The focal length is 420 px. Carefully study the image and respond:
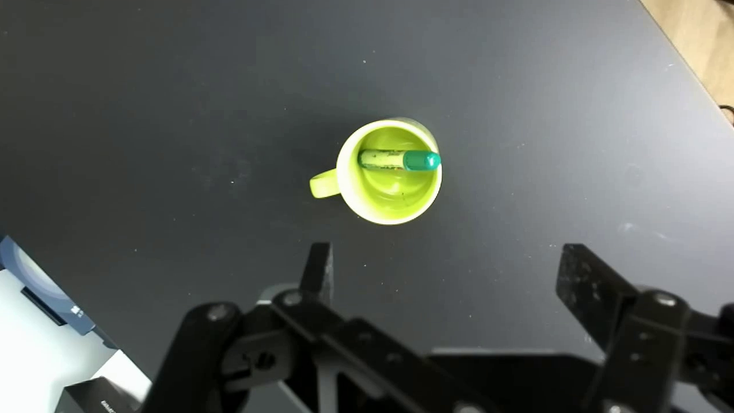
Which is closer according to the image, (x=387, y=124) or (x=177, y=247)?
(x=387, y=124)

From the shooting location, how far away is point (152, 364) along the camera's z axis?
0.557m

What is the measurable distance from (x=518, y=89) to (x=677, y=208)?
192 millimetres

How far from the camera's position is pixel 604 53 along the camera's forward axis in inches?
15.15

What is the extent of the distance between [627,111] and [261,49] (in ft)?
1.180

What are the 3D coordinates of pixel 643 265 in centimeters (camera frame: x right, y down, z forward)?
(27.9, 6.0, 42.6)

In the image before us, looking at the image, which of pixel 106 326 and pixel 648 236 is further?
pixel 106 326

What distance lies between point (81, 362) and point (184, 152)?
701mm

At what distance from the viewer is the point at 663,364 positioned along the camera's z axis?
0.084m

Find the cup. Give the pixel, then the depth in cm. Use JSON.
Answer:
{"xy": [362, 206], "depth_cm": 36.3}

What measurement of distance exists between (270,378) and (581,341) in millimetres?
440

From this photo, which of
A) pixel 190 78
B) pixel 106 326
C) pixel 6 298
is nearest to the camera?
pixel 190 78

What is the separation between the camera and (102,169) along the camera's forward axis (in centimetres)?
49.7

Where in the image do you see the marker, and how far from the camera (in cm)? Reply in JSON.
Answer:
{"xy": [395, 159], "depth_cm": 36.0}

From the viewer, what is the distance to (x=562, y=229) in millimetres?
430

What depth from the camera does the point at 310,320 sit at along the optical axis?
106mm

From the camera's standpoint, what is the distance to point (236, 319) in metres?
0.107

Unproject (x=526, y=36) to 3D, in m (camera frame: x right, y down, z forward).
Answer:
(0.148, -0.158, 0.392)

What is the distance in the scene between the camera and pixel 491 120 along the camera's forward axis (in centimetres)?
41.5
